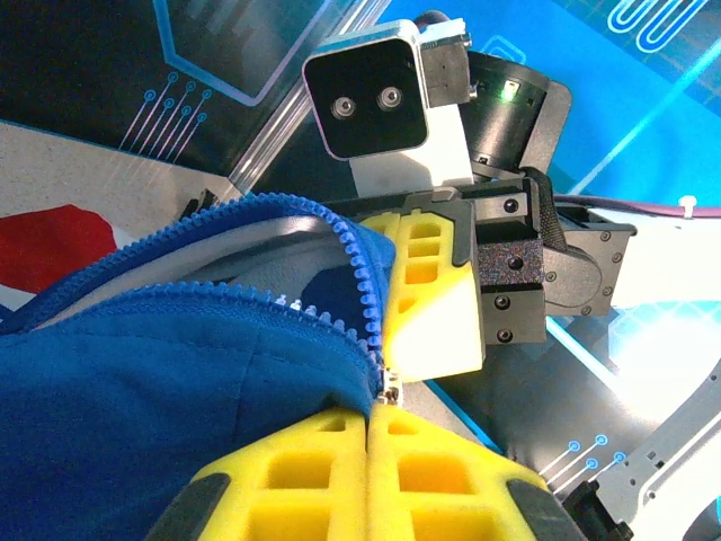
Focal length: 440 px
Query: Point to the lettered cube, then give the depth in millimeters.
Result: Not in frame
Query: distance from camera to the zipper at (364,304)? A rough figure will do.
Result: 117 mm
